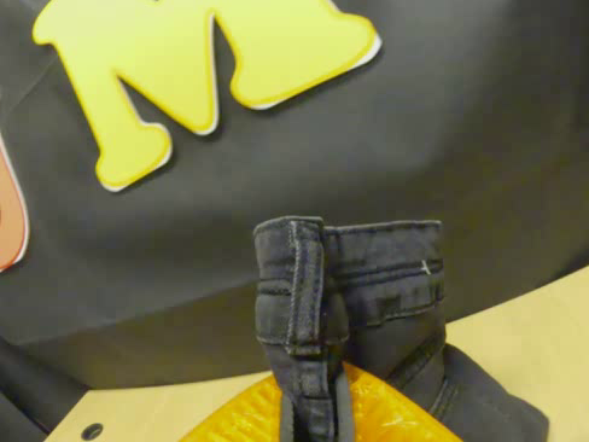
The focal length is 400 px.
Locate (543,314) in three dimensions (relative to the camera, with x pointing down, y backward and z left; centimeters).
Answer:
(12.9, -39.0, -29.9)

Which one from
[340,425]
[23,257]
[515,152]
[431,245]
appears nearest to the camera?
[340,425]

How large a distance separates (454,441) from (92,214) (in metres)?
0.54

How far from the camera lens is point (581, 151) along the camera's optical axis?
0.36 metres

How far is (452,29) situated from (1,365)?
1.08 meters

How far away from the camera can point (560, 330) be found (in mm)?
351

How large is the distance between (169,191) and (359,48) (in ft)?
0.95

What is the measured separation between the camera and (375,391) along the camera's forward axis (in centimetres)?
11.3

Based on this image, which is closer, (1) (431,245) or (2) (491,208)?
(1) (431,245)

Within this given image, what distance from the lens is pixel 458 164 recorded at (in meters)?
0.39

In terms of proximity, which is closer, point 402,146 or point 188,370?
point 402,146

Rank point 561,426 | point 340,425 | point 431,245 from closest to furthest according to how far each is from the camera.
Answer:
point 340,425 < point 431,245 < point 561,426

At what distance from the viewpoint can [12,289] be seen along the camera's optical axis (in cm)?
60.7

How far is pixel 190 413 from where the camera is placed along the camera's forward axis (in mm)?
539

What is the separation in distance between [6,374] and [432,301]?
0.95 metres

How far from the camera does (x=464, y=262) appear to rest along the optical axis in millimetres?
442

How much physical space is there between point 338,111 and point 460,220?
0.20 m

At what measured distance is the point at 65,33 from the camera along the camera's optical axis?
42.2cm

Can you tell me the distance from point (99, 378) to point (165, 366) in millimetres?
196

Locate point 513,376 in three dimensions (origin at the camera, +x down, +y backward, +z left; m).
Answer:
(0.185, -0.332, -0.227)

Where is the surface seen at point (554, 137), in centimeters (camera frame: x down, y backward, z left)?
(-10.7, -36.1, -29.3)

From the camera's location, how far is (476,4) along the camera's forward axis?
31.5 centimetres

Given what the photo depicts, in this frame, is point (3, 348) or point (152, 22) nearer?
point (152, 22)
